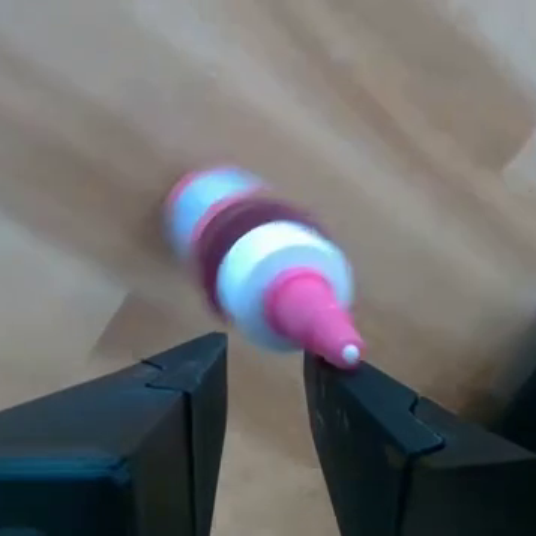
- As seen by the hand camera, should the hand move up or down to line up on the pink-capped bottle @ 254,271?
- The gripper should go up.
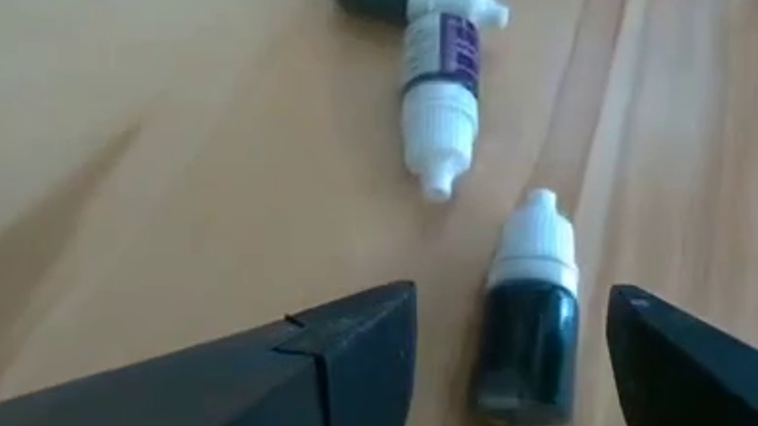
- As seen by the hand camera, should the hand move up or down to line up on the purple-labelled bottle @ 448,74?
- The gripper should go up.
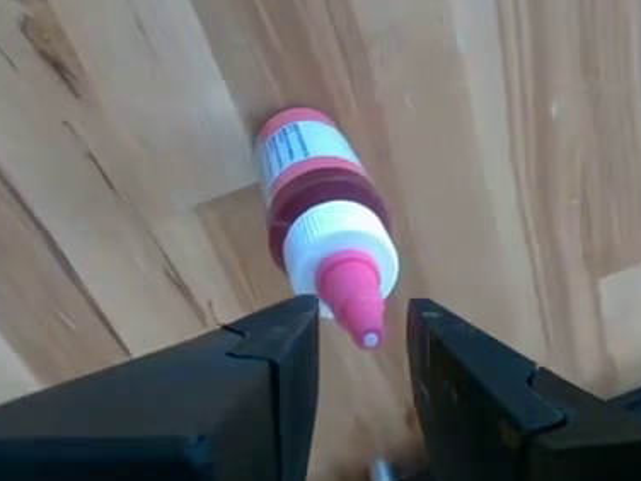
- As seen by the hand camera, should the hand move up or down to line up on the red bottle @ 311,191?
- The gripper should go up.
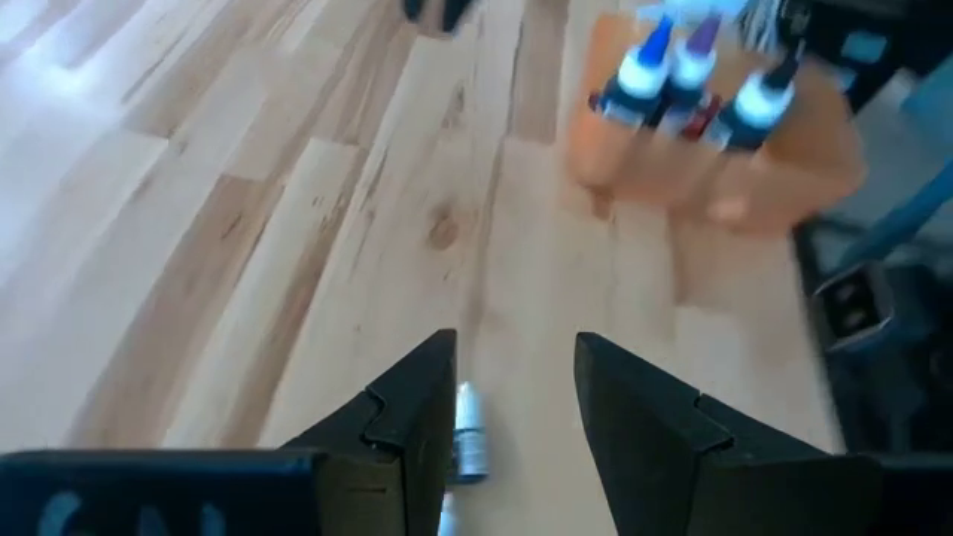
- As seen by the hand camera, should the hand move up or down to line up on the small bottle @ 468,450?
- The gripper should go down.
